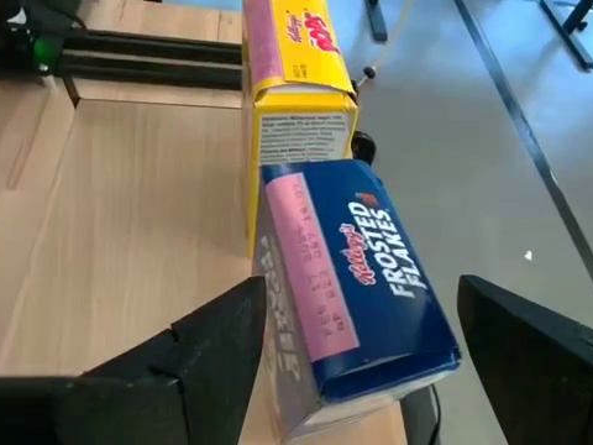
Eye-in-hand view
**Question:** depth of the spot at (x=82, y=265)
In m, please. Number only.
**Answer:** 0.230

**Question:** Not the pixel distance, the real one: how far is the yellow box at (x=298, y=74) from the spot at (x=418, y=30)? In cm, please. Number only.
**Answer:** 256.0

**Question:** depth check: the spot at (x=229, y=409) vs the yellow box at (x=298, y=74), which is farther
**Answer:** yellow box at (x=298, y=74)

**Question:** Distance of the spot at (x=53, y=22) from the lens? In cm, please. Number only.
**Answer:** 51.9

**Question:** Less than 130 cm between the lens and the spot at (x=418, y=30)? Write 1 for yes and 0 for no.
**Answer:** 0

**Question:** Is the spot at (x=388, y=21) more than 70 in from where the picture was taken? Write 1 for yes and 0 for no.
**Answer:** 1

